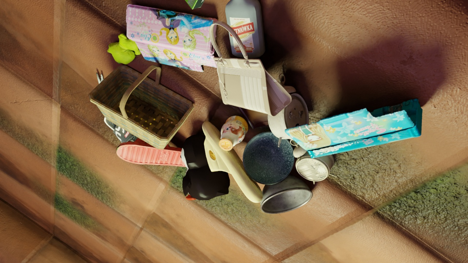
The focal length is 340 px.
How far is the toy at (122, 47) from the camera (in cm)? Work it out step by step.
Opposite edges: (120, 33), (138, 55)
Real span: about 7.4 cm
Span in the image = sqrt((138 - 120)^2 + (55 - 33)^2) = 28 px
Depth = focal length * real span / span in the image = 340 * 7.4 / 28 = 89.9 cm
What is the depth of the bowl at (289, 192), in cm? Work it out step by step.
Opposite edges: (260, 206), (308, 187)
Real span: about 14.2 cm
Span in the image = sqrt((308 - 260)^2 + (206 - 187)^2) = 52 px
Depth = focal length * real span / span in the image = 340 * 14.2 / 52 = 92.8 cm
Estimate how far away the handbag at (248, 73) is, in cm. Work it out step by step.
Opposite edges: (210, 26), (282, 109)
Real span: about 23.0 cm
Span in the image = sqrt((282 - 210)^2 + (109 - 26)^2) = 110 px
Depth = focal length * real span / span in the image = 340 * 23.0 / 110 = 71.1 cm
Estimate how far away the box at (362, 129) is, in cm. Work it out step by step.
Opposite edges: (292, 141), (422, 115)
Real span: about 26.3 cm
Span in the image = sqrt((422 - 292)^2 + (141 - 115)^2) = 133 px
Depth = focal length * real span / span in the image = 340 * 26.3 / 133 = 67.2 cm
